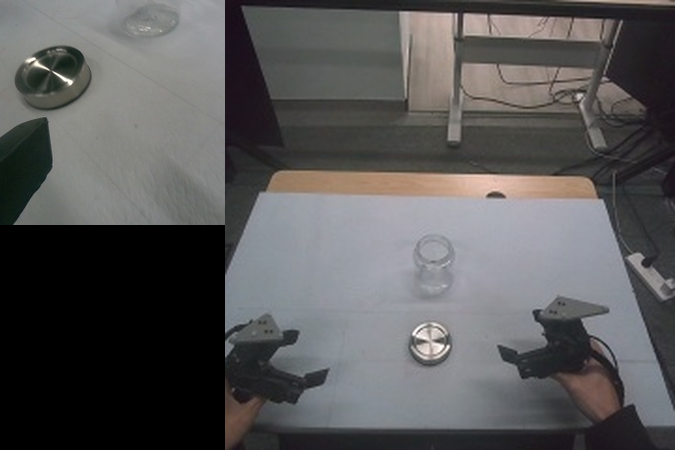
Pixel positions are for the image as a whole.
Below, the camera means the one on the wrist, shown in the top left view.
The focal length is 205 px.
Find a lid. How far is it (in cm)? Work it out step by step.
Position in the image: (52, 76)
Edges: (21, 93), (85, 61)
Apparent span = sqrt((85 - 21)^2 + (93 - 61)^2) = 72 px
Actual span: about 6.6 cm
Distance = focal length * actual span / apparent span = 205 * 6.6 / 72 = 18.8 cm
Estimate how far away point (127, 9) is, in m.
0.281
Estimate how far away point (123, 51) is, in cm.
23.1
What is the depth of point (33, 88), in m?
0.189
